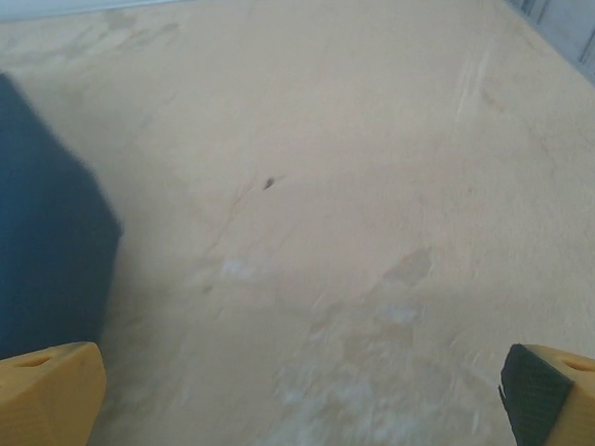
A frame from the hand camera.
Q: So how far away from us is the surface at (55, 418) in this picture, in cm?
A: 8
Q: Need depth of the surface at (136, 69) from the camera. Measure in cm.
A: 30
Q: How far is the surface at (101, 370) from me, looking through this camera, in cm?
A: 10
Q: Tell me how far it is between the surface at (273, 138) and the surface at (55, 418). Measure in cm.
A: 19
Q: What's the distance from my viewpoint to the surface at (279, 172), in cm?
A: 23
